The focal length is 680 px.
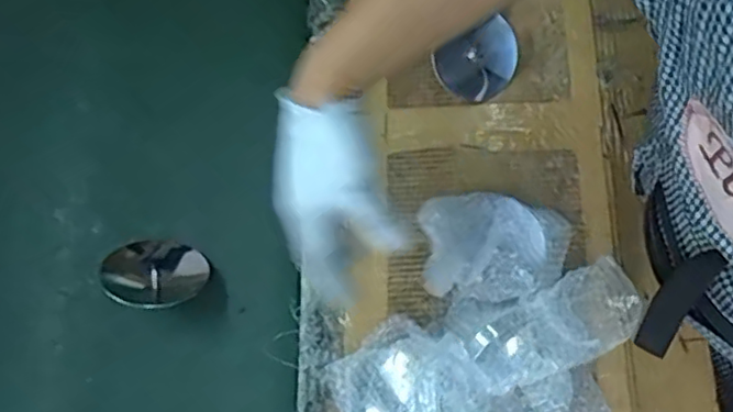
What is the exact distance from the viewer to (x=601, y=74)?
64.1cm

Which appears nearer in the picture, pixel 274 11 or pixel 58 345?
pixel 58 345

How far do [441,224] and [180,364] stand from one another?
27.9cm

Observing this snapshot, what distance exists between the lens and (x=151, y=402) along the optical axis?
2.122ft

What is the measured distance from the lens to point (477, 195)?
0.573 m

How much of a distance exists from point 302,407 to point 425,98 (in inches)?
11.86

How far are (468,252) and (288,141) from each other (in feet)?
0.565

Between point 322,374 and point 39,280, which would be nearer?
point 322,374

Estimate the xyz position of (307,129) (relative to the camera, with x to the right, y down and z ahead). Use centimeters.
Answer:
(-3.7, -5.1, 47.2)

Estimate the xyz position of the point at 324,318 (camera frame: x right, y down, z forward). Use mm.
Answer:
(-34, 99, 607)

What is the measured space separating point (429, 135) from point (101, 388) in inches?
14.41

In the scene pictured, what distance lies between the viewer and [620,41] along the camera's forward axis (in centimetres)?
64.9

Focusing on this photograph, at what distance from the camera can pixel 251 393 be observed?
2.210 feet

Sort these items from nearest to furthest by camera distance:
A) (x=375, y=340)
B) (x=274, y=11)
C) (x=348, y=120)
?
1. (x=348, y=120)
2. (x=375, y=340)
3. (x=274, y=11)

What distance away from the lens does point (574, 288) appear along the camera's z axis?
53.1 centimetres

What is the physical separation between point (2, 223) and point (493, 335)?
0.475m

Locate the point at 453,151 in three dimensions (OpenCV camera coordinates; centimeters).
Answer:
(8.2, -5.1, 63.4)

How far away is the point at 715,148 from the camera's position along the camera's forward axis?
30.3 cm

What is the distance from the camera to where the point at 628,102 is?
62.5cm

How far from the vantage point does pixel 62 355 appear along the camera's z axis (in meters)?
0.638

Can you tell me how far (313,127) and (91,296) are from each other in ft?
1.008

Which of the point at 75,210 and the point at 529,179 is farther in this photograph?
the point at 75,210

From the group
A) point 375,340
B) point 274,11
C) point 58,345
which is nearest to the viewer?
point 375,340
